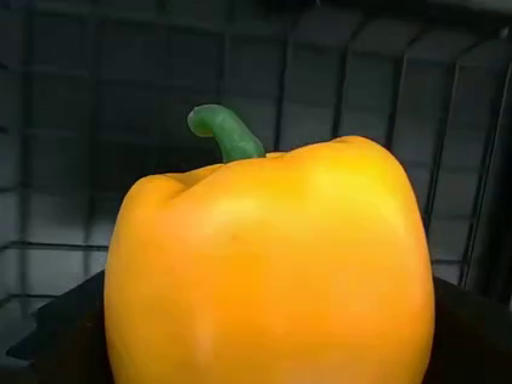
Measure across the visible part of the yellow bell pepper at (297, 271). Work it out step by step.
True size ≈ 6.3 cm
Edge pixels: (106, 271), (429, 271)
Size in pixels = 429 - 106 = 323 px
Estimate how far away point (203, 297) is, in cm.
6.8
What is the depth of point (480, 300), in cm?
8.2
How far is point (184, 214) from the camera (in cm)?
7.1
